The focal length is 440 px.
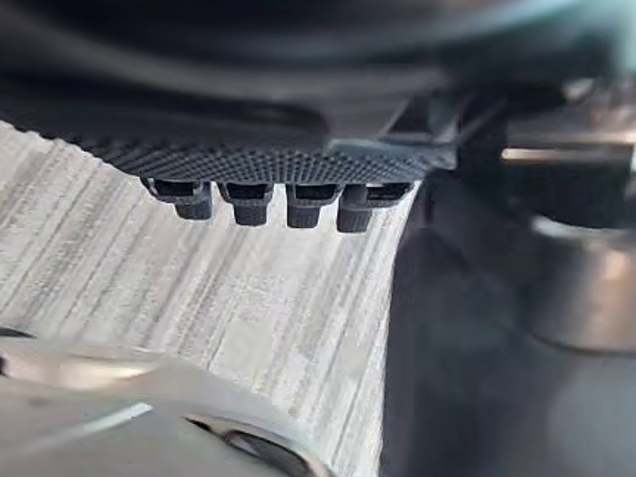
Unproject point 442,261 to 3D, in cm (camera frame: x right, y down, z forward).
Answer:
(1.4, 0.3, 5.0)

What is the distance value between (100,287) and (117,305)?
2.9 centimetres

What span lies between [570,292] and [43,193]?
1.959ft

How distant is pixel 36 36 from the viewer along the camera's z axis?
0.155 ft

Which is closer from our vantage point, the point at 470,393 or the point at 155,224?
the point at 470,393

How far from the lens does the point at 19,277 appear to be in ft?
1.609

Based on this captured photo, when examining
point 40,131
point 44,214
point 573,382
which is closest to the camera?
point 573,382

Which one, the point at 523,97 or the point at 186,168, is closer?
the point at 523,97

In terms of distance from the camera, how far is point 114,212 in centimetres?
55.6

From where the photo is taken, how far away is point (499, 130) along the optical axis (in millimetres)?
50

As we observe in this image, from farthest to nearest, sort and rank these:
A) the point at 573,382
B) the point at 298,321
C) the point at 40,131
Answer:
the point at 298,321, the point at 40,131, the point at 573,382

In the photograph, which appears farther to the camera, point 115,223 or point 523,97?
point 115,223

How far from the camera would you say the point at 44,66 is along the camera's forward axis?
51 mm

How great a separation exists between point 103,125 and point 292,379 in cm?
63.5

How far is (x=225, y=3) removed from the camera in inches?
1.73

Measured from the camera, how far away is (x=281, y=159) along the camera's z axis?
0.234 ft

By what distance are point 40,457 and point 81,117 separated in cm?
16.1

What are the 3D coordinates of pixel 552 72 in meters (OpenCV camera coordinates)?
(0.023, -0.016, 0.046)

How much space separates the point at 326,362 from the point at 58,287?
39.8 centimetres

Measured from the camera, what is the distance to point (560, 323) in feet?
0.142

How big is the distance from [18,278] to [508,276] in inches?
22.75

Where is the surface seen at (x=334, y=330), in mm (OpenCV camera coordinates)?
(28, 151, 707)

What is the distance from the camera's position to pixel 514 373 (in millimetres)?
45
